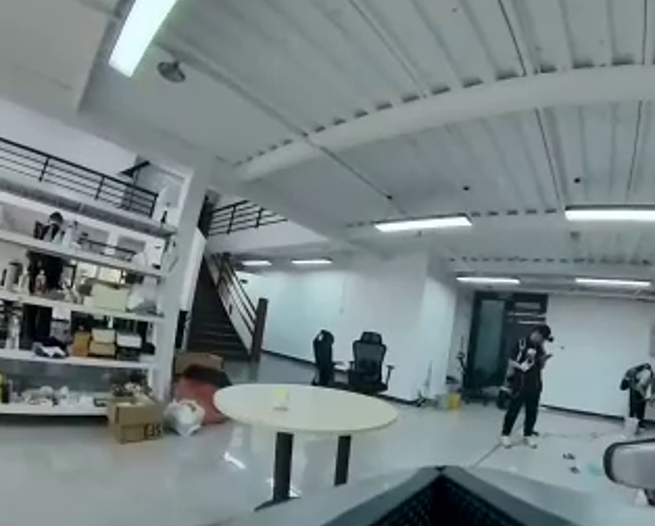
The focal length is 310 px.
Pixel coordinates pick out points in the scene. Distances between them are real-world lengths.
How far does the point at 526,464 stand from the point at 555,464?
364 mm

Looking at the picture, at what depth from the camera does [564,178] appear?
8.041 ft

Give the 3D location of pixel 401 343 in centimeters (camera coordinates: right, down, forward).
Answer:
(122.8, 136.9, 519.5)

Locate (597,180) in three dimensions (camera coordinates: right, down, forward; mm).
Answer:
(2424, -905, 2257)

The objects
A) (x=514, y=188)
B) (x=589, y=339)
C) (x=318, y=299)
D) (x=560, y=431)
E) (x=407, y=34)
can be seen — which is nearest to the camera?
(x=407, y=34)

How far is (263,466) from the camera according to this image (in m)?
2.299

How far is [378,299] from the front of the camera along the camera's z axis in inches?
221.94

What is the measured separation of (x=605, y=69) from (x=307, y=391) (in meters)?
2.755

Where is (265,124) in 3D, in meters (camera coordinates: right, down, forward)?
(-0.618, -1.309, 3.081)

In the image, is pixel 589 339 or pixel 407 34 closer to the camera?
pixel 407 34

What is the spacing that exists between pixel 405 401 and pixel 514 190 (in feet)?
13.052

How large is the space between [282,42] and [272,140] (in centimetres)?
134.0

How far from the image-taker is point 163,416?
8.669 ft

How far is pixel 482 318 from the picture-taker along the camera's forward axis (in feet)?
17.345

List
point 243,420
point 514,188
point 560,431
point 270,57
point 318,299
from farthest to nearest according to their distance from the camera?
point 318,299 > point 560,431 > point 514,188 > point 270,57 > point 243,420

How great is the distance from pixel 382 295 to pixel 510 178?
3254 millimetres

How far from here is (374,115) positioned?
2.510 meters

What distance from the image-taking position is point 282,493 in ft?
4.574

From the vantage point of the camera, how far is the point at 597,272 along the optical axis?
395.8cm

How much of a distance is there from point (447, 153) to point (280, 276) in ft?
16.252

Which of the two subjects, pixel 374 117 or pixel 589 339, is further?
pixel 589 339

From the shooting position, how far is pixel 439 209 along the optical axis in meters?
3.980

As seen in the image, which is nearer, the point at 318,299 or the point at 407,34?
the point at 407,34
